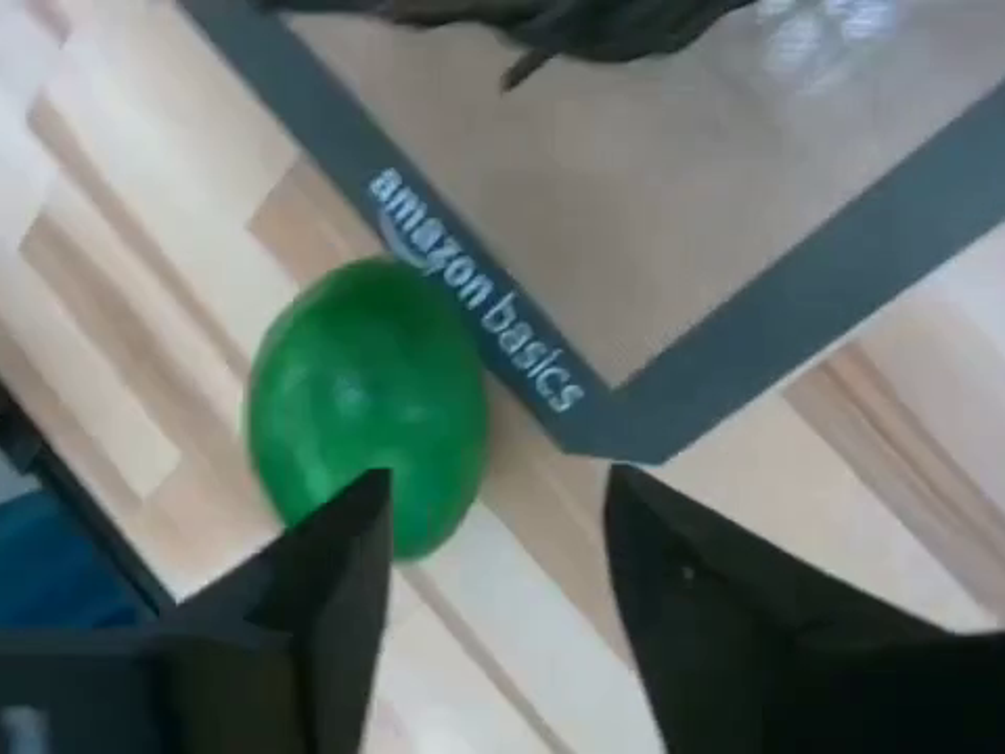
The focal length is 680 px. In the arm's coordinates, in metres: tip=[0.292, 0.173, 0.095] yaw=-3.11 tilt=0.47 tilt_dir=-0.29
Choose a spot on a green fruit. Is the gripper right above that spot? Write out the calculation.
Green fruit: at (365, 401)
Where the gripper would land: (622, 380)
Gap right in the image ≈ -0.052 m
Gap up in the image ≈ 0.001 m
Image right, in the arm's axes = (cos(yaw), sin(yaw)) = (cos(-3.11), sin(-3.11)) = (-1.000, -0.032)
Image up, in the arm's axes = (-sin(yaw), cos(yaw)) = (0.032, -1.000)
Move = gap right * image right + gap up * image up = -0.052 * (-1.000, -0.032) + 0.001 * (0.032, -1.000) = (0.052, 0.001) m
New position = tip + move = (0.292, 0.173) + (0.052, 0.001) = (0.344, 0.174) m
Length of the move = sqrt(0.052^2 + 0.001^2) = 0.052 m
Lined up (within 0.02 m)? 0.052 >= 0.02, so no
